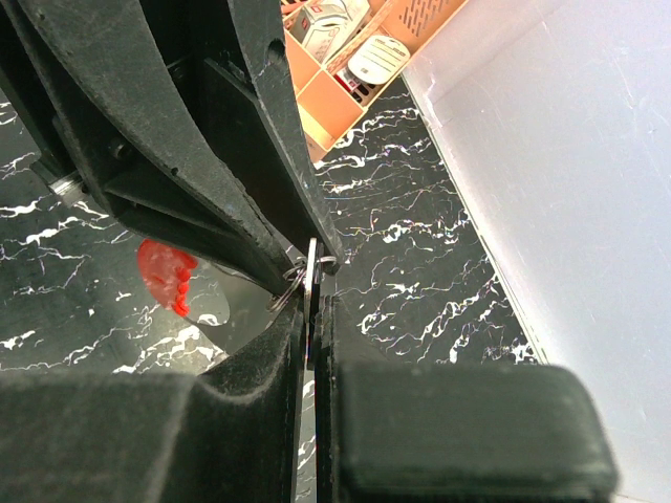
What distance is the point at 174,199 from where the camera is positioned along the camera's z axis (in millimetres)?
139

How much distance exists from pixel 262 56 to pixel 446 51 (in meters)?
0.695

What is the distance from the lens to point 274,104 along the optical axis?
12.8cm

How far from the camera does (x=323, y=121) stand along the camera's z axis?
63.0 cm

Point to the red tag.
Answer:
[166,275]

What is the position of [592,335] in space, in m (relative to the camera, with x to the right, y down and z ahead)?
(0.429, 0.134, 0.683)

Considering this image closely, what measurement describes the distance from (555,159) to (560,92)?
0.321 ft

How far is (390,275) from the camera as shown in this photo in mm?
635

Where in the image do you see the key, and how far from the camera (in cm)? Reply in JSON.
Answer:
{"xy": [311, 288], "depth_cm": 13.4}

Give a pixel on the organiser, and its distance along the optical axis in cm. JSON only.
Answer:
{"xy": [315, 84], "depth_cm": 57.8}

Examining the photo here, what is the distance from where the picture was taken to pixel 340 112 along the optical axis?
599mm

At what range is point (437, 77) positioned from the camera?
74.2cm

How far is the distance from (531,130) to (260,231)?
0.640 metres

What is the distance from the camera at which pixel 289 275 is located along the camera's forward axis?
146 mm

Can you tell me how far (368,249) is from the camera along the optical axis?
2.059 feet

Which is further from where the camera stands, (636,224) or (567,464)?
(636,224)

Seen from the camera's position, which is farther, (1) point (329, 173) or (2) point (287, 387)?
(1) point (329, 173)

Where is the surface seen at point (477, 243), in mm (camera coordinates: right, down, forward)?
(254, -21, 741)

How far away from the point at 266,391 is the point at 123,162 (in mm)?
108

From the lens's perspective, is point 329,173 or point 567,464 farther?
point 329,173
